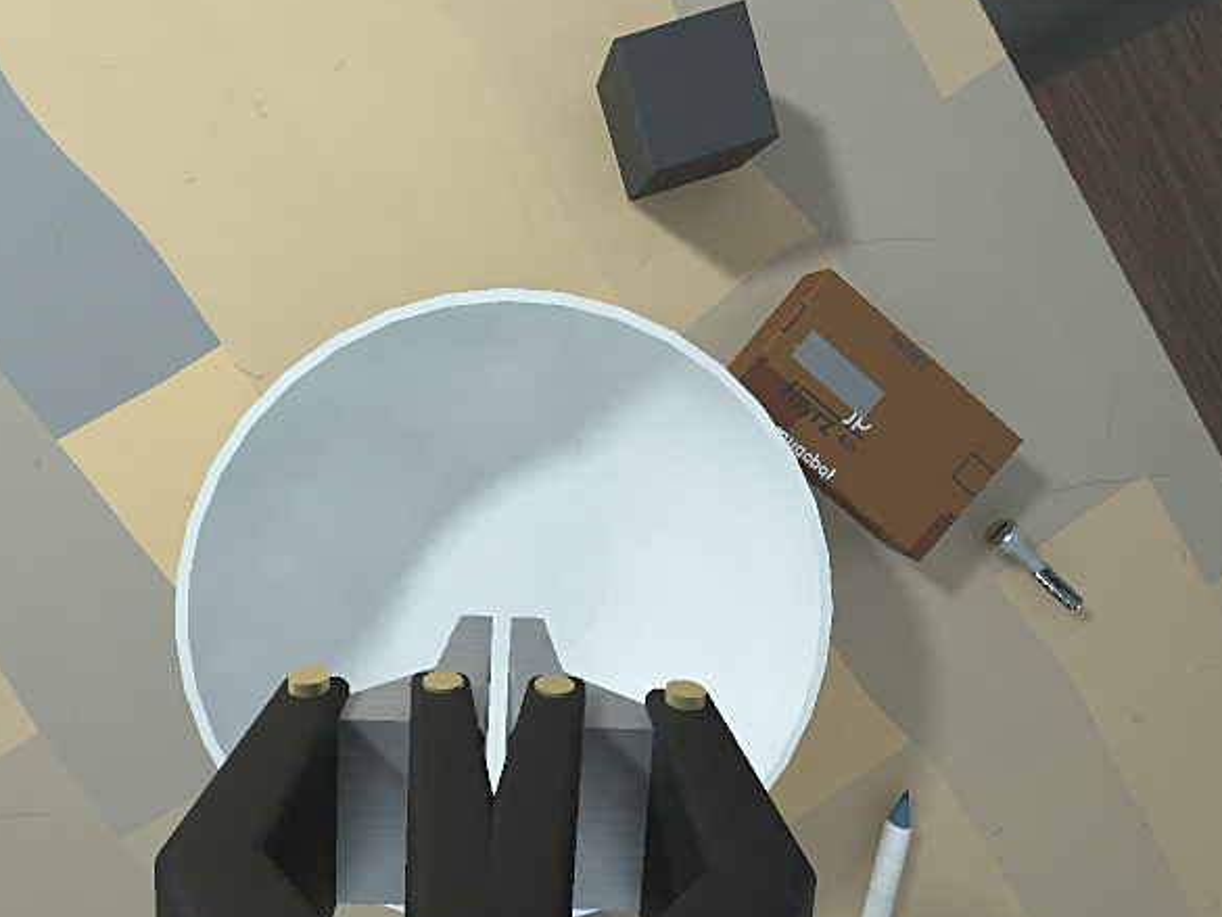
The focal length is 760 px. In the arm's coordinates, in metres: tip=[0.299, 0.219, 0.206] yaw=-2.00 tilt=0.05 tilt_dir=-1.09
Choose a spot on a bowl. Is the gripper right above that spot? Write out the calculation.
Bowl: at (504, 516)
Going straight down, the gripper lands at: (495, 515)
Offset right in the image ≈ 0.002 m
Offset up in the image ≈ 0.000 m
Image right, in the arm's axes = (cos(yaw), sin(yaw)) = (cos(-2.00), sin(-2.00)) = (-0.416, -0.909)
Image up, in the arm's axes = (-sin(yaw), cos(yaw)) = (0.909, -0.416)
Move = offset right × image right + offset up × image up = 0.002 × (-0.416, -0.909) + 0.000 × (0.909, -0.416) = (-0.001, -0.002) m
Goal = tip + move = (0.299, 0.219) + (-0.001, -0.002) = (0.298, 0.217) m
Length of the move = √((-0.001)² + (-0.002)²) = 0.002 m
Lined up (within 0.02 m)? 0.002 < 0.02, so yes
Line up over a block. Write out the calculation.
Block: at (686, 101)
Going straight down, the gripper lands at: (495, 515)
Offset right in the image ≈ 0.045 m
Offset up in the image ≈ 0.121 m
Image right, in the arm's axes = (cos(yaw), sin(yaw)) = (cos(-2.00), sin(-2.00)) = (-0.416, -0.909)
Image up, in the arm's axes = (-sin(yaw), cos(yaw)) = (0.909, -0.416)
Move = offset right × image right + offset up × image up = 0.045 × (-0.416, -0.909) + 0.121 × (0.909, -0.416) = (0.091, -0.091) m
Goal = tip + move = (0.299, 0.219) + (0.091, -0.091) = (0.390, 0.128) m
Length of the move = √(0.091² + (-0.091)²) = 0.129 m
Lined up to begin with (within 0.02 m)? 0.129 ≥ 0.02, so no
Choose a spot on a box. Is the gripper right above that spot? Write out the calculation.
Box: at (872, 414)
Going straight down, the gripper lands at: (495, 515)
Offset right in the image ≈ 0.112 m
Offset up in the image ≈ 0.039 m
Image right, in the arm's axes = (cos(yaw), sin(yaw)) = (cos(-2.00), sin(-2.00)) = (-0.416, -0.909)
Image up, in the arm's axes = (-sin(yaw), cos(yaw)) = (0.909, -0.416)
Move = offset right × image right + offset up × image up = 0.112 × (-0.416, -0.909) + 0.039 × (0.909, -0.416) = (-0.011, -0.118) m
Goal = tip + move = (0.299, 0.219) + (-0.011, -0.118) = (0.288, 0.101) m
Length of the move = √((-0.011)² + (-0.118)²) = 0.119 m
Lined up (within 0.02 m)? 0.119 ≥ 0.02, so no
